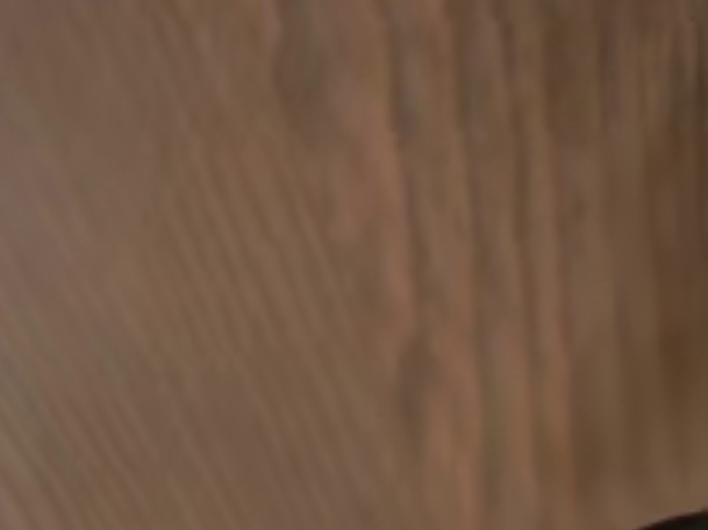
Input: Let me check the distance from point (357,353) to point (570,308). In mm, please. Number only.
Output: 56
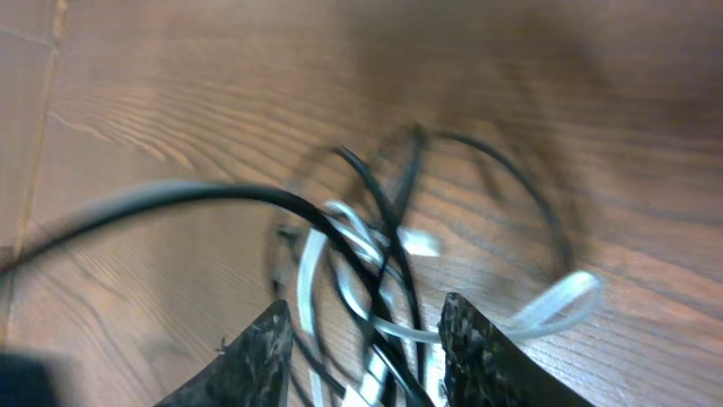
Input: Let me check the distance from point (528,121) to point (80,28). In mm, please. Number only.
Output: 732
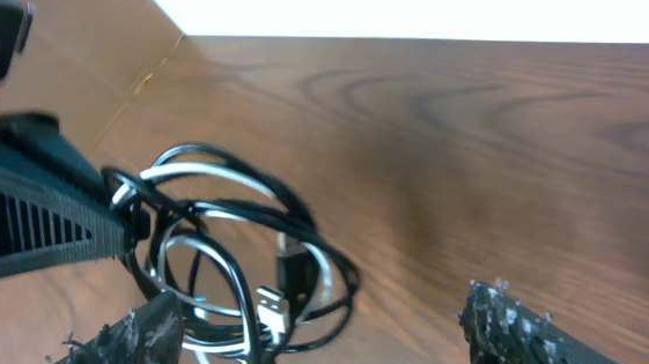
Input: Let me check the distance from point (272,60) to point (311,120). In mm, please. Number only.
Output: 202
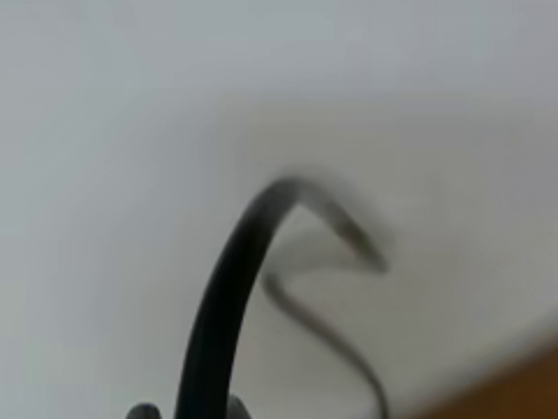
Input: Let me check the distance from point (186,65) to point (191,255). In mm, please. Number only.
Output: 90
